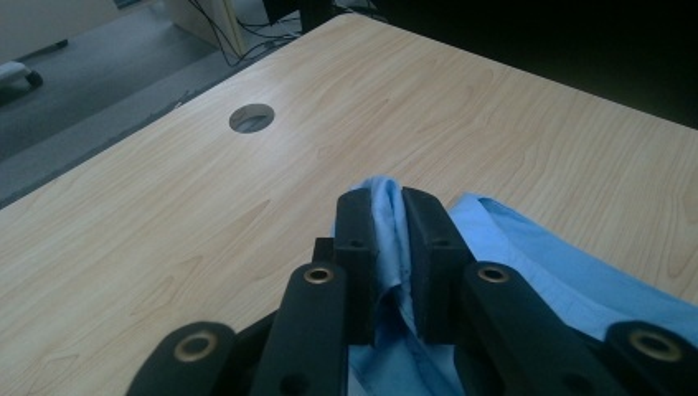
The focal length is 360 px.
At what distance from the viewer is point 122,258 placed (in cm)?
28.4

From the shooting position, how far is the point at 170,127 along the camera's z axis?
0.38 m

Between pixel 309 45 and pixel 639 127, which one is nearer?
pixel 639 127

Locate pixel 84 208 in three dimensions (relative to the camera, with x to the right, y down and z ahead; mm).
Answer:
(-238, 10, 318)

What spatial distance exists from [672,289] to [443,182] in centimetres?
17.4

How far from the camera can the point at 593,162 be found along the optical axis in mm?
320

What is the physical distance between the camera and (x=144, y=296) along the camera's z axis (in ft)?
0.86

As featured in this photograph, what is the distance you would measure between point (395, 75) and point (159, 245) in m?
0.31

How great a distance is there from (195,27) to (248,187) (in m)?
1.71

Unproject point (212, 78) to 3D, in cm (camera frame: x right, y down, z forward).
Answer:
(-57.3, -50.1, 148.4)

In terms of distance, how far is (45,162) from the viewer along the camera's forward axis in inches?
48.06

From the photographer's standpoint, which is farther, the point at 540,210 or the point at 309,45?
the point at 309,45

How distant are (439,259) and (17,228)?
1.273 feet

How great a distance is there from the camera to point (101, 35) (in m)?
1.78

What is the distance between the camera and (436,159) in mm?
332

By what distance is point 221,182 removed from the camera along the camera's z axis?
1.079 feet

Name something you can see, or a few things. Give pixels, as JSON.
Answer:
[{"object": "blue shirt", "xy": [386, 216]}]
